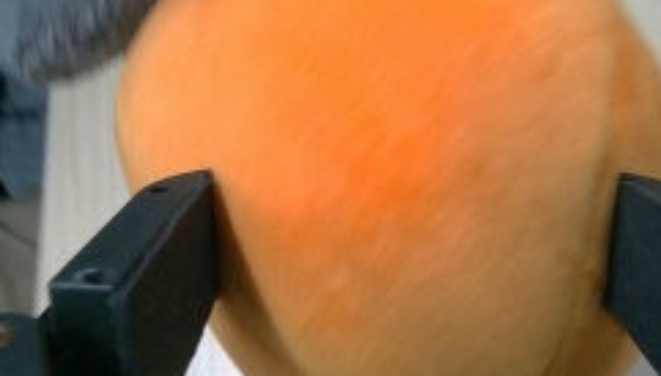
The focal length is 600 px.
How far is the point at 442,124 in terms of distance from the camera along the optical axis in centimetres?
9.0

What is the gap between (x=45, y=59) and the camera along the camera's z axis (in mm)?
165

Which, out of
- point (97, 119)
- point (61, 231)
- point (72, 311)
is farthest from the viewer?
point (97, 119)

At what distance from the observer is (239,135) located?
98mm

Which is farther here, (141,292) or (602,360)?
(602,360)

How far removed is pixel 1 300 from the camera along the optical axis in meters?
0.309

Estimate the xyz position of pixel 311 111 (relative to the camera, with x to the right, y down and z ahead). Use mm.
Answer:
(-3, -14, 109)

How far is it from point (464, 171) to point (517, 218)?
1.0 centimetres

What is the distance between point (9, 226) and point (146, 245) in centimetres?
31.3

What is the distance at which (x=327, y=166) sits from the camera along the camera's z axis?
0.089 metres

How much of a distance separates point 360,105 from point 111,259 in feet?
0.165

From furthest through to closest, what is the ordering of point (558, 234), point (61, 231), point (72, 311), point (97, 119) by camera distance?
1. point (97, 119)
2. point (61, 231)
3. point (558, 234)
4. point (72, 311)

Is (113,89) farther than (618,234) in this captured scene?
Yes

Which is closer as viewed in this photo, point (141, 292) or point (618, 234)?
point (141, 292)

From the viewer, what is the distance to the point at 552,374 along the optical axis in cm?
10.3

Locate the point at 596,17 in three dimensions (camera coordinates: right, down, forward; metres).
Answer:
(0.042, -0.027, 0.092)

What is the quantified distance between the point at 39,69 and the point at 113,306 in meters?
0.127

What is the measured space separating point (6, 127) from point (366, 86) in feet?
4.624

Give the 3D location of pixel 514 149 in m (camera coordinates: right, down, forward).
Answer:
(0.027, -0.006, 0.087)

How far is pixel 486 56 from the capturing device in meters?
0.088

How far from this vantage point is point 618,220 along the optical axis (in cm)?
9.2

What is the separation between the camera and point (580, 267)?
0.090m

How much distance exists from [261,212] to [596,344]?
57 millimetres
